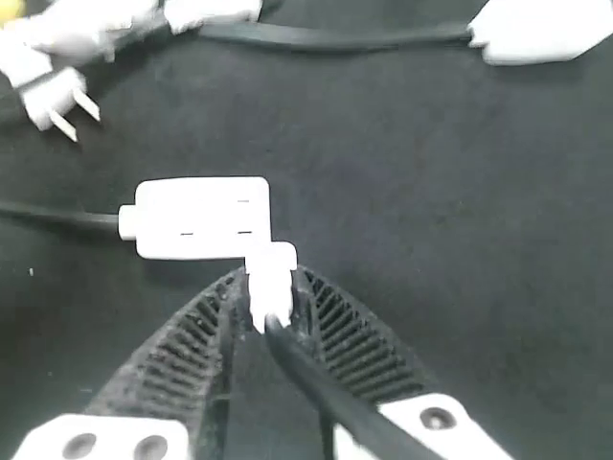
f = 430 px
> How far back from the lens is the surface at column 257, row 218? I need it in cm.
16.2 centimetres.
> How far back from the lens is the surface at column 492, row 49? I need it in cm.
20.7 centimetres.
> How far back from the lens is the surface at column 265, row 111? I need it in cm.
19.3 centimetres.
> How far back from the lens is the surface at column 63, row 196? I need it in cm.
17.7 centimetres.
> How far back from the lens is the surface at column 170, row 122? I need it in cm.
18.6 centimetres.
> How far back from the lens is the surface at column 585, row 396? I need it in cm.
19.7 centimetres.
